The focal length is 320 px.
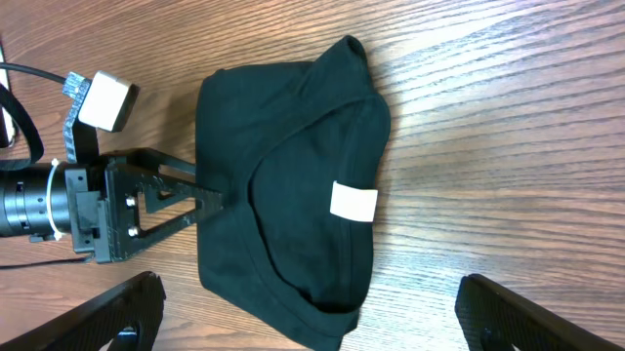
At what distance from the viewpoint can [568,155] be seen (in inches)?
8.39

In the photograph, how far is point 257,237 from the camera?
300mm

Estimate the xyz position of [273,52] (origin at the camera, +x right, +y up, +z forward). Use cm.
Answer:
(-3.2, 11.0, 28.5)

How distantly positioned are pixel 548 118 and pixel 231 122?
24.9cm

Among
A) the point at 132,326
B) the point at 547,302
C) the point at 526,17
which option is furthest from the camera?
the point at 547,302

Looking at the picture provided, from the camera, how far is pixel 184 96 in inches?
13.21

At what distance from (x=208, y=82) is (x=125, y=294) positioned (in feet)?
0.851

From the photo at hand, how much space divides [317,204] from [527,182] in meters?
0.158

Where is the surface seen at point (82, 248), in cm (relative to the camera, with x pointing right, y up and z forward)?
(-15.6, -5.1, 21.6)

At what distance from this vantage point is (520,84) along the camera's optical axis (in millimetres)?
217

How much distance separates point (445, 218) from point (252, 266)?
18.2cm

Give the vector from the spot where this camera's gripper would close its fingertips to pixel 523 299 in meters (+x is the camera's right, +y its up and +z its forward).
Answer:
(0.051, 0.005, -0.021)

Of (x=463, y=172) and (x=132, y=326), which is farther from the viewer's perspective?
(x=463, y=172)

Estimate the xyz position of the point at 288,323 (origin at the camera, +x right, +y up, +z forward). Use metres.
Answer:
(-0.020, -0.143, 0.303)

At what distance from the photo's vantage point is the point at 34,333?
58mm

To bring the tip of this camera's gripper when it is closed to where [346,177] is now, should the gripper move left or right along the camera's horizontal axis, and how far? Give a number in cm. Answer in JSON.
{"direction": "right", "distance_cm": 2.9}

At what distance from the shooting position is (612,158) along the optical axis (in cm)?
20.4

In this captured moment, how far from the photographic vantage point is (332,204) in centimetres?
26.3

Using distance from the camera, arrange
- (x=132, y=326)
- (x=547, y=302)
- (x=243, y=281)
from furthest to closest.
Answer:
1. (x=243, y=281)
2. (x=547, y=302)
3. (x=132, y=326)

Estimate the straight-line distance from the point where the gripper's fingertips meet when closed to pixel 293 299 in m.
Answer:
0.213

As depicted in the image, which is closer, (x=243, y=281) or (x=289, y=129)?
(x=289, y=129)

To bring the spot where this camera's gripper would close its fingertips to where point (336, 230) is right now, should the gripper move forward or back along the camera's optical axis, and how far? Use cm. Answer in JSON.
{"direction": "forward", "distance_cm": 17.2}

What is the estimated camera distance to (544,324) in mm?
63

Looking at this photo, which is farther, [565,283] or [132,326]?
[565,283]

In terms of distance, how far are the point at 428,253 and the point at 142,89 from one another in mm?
345

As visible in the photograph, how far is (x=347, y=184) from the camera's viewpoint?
9.87 inches

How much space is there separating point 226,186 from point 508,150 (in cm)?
24.0
